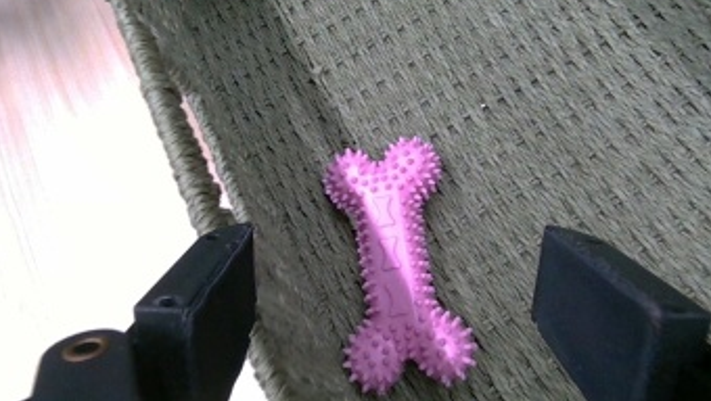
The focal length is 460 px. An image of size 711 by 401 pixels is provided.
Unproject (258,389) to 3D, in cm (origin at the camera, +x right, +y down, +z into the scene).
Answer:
(-5.0, 9.7, 22.9)

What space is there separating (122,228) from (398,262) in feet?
0.583

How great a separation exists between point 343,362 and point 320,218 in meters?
0.078

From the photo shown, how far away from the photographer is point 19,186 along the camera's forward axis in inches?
11.97

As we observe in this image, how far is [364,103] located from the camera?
267 millimetres

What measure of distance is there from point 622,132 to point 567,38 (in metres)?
0.063

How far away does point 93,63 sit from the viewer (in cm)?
32.7

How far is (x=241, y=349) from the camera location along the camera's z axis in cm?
8.8

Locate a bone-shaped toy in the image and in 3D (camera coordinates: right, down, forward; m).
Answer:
(396, 268), at (0.018, 0.031, 0.206)

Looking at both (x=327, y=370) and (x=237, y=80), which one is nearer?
(x=327, y=370)

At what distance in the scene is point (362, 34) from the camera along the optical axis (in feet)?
0.931

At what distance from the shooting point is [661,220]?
216mm

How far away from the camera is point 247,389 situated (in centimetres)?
23.0

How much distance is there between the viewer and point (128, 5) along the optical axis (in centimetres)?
16.9

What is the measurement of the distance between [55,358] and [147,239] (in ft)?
0.736

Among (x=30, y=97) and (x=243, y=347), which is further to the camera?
(x=30, y=97)

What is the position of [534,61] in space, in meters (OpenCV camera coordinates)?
(0.099, -0.077, 0.256)

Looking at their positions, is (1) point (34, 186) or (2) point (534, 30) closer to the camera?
(2) point (534, 30)
